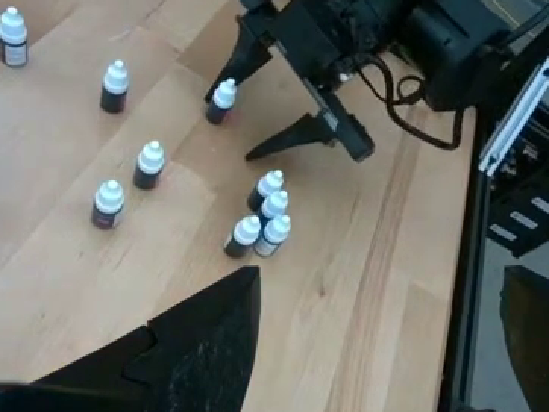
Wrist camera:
### From the fingertips, how far forward (along the gripper axis) is the cap at [114, 79]? Reply in plain English.
Looks like 0.283 m.

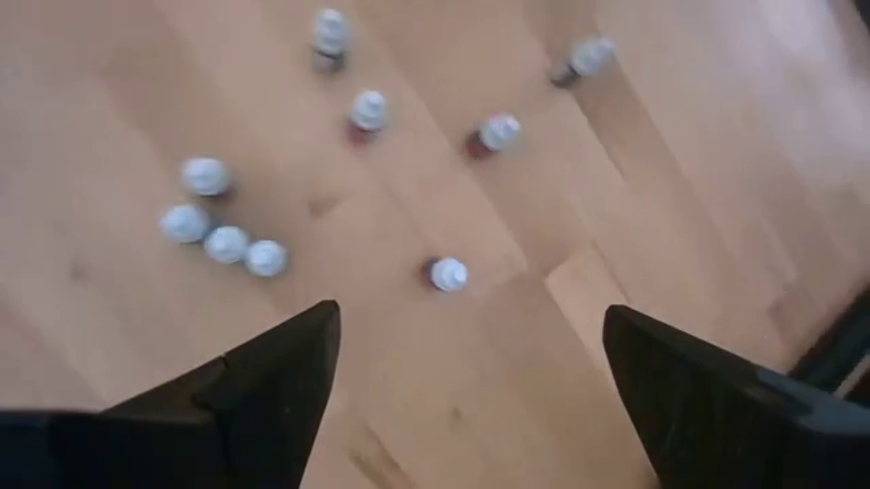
### From the fingertips, how far forward (along the gripper axis) is the white-capped bottle at [185, 223]? Reply in plain English.
Looks like 0.089 m.

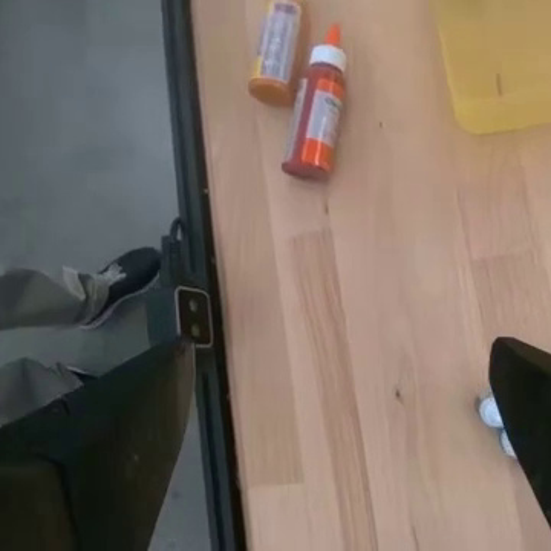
### From the fingertips, how far forward (along the gripper axis) is the reddish bottle at [308, 163]? Reply in plain English.
Looks like 0.260 m.

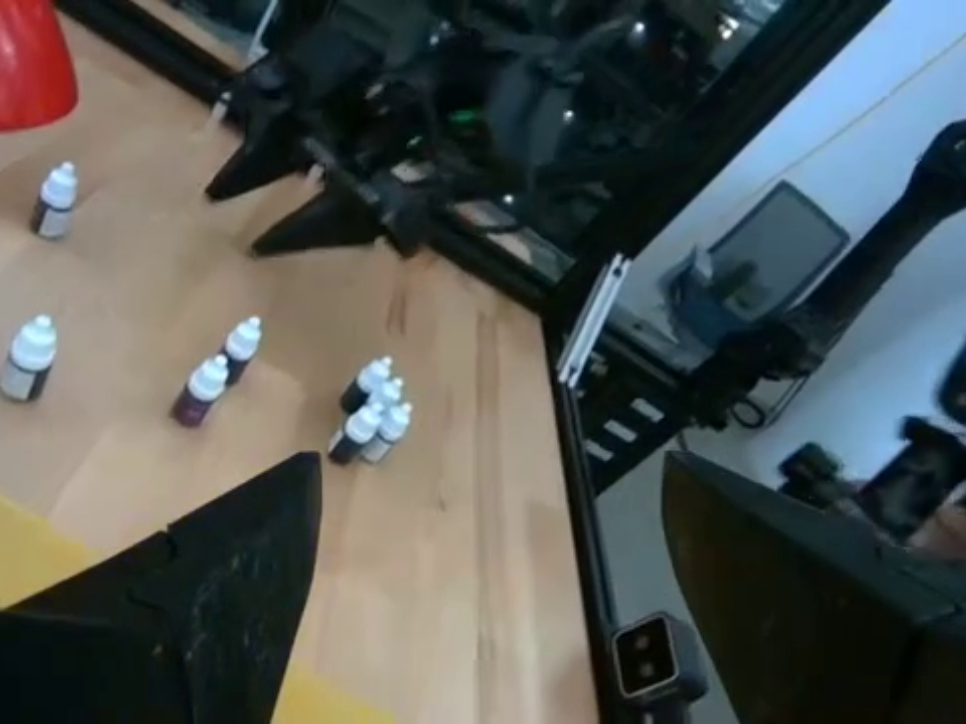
### From the fingertips, how far forward (along the gripper axis) is the small bottle at [202, 391]? Reply in plain English.
Looks like 0.224 m.

